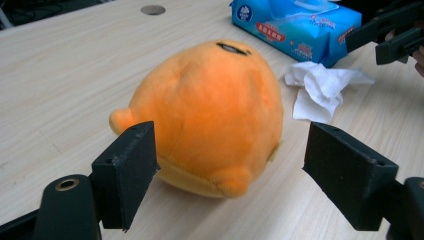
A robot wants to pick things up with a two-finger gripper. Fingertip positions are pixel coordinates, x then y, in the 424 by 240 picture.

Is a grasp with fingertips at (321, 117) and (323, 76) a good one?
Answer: Yes

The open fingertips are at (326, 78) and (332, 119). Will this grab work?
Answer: Yes

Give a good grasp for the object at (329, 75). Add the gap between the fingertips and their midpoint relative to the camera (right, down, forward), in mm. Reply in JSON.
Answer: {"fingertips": [[284, 69], [344, 98]], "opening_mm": 90, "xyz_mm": [143, -51, 302]}

